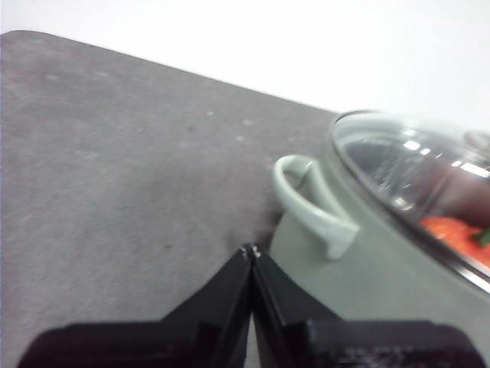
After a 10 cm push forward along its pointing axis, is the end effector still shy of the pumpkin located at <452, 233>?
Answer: yes
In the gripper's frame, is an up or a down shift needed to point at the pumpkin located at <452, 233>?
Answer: Move the gripper down.
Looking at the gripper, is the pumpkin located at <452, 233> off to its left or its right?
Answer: Going by the photo, right.
